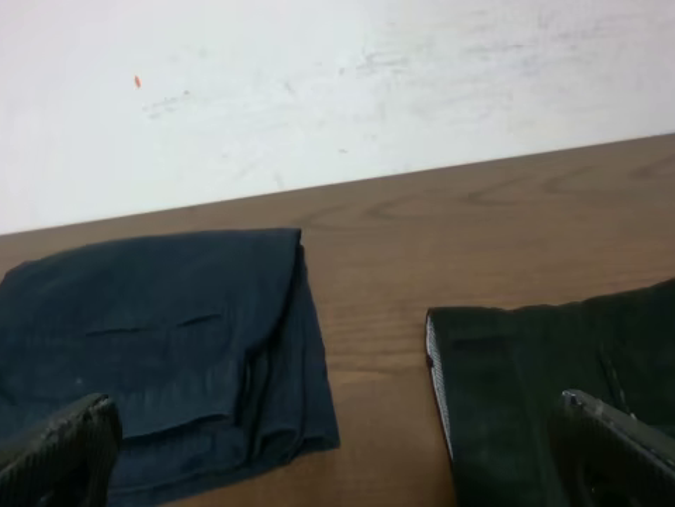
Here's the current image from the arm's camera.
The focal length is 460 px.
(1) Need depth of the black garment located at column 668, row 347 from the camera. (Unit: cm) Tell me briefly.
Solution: Somewhere near 28.6 centimetres.
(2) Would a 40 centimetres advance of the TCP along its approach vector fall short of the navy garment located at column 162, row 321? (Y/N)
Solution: N
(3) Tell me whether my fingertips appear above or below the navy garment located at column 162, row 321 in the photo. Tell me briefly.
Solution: The fingertips appear below the navy garment located at column 162, row 321 in the photo.
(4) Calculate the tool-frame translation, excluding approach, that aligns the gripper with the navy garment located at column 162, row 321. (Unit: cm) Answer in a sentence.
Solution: Go 12.2 centimetres left and 11.1 centimetres down.
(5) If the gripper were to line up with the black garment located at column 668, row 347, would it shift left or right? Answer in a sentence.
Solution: That's right.
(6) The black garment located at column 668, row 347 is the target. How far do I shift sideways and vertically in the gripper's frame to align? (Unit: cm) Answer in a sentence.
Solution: It's 21.0 centimetres right and 10.7 centimetres down.
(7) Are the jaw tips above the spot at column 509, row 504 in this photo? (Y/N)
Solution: Y.
